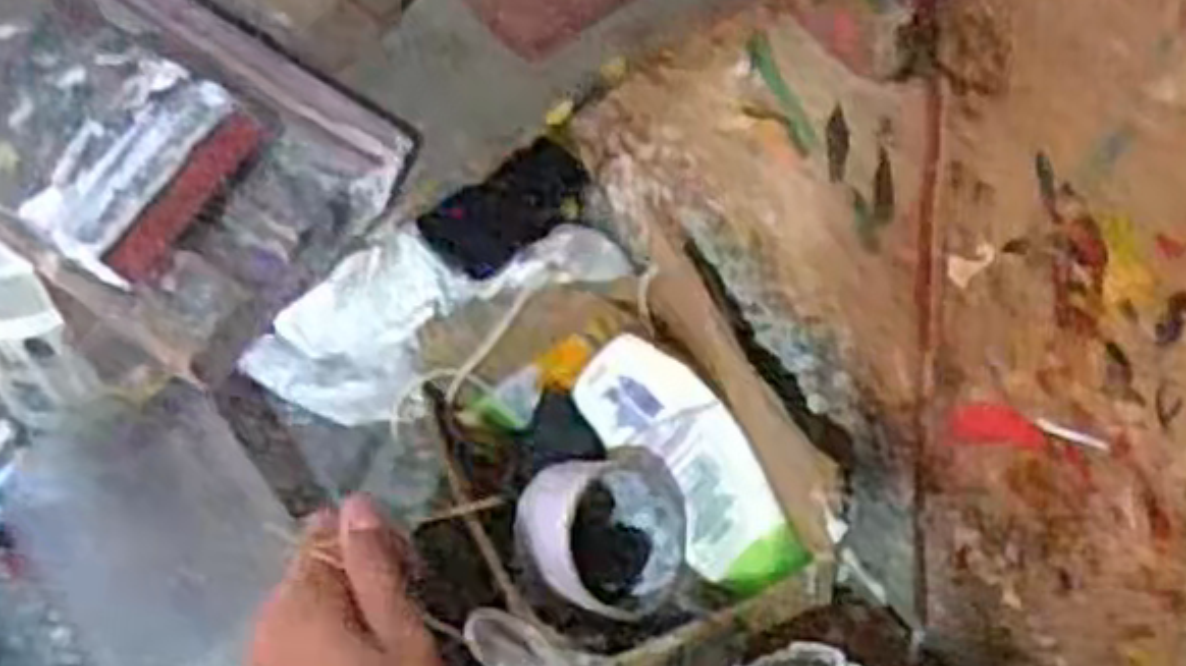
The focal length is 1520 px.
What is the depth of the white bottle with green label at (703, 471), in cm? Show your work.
Edge pixels: (607, 343), (774, 583)
Real size: about 16.1 cm
Size in pixels = sqrt((774 - 607)^2 + (583 - 343)^2) = 292 px
Depth = focal length * real size / size in pixels = 1520 * 16.1 / 292 = 83.8 cm
